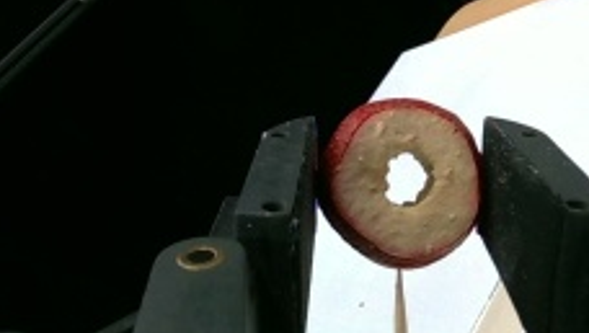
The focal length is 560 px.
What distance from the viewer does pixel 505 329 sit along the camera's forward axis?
23.2 centimetres

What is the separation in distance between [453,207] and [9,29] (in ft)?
3.888

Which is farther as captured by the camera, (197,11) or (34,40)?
(197,11)

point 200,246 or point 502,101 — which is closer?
point 200,246

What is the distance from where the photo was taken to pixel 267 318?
0.245ft

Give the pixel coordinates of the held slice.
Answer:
(399,181)

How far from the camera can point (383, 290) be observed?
341mm

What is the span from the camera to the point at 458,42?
1.697ft

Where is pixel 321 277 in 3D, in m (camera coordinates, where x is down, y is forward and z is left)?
(0.081, 0.418, -0.021)

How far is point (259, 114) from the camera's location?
51.92 inches

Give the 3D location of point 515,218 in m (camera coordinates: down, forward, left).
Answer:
(0.008, 0.081, -0.033)

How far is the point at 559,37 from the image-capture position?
372mm

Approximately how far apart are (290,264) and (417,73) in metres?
0.502

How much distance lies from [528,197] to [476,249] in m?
0.233

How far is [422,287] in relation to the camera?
31.2 centimetres

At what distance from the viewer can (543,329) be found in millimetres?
74

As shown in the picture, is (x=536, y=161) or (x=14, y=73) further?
(x=14, y=73)

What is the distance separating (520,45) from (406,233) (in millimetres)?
381
